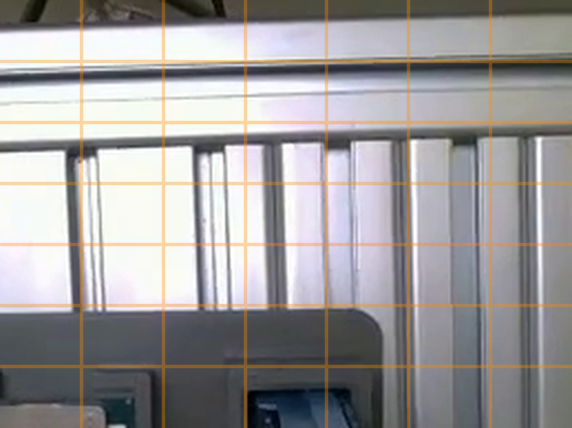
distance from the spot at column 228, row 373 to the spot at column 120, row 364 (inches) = 1.4
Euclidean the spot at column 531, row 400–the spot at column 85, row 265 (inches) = 5.8
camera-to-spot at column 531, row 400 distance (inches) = 10.9
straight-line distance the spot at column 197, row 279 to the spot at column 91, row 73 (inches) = 2.8
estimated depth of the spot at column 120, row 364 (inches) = 10.3
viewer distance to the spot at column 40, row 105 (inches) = 10.9
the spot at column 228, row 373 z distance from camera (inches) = 10.0
